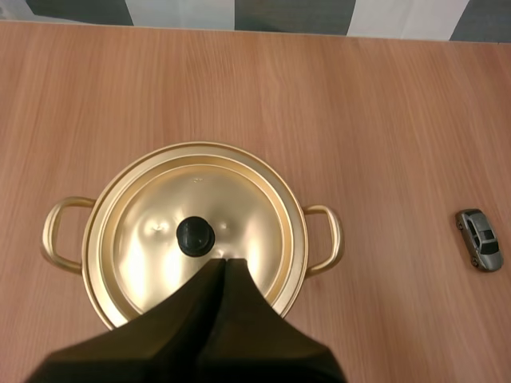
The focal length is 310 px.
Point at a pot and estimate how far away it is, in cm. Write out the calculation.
Position in the image: (95, 253)
Edge pixels: (42, 243), (338, 221)
Span in pixels = sqrt((338 - 42)^2 + (243 - 221)^2) = 297 px
Real span ≈ 20.7 cm
Depth = focal length * real span / span in pixels = 310 * 20.7 / 297 = 21.6 cm
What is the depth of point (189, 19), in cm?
42.6
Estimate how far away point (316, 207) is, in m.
0.250
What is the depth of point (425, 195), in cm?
35.4
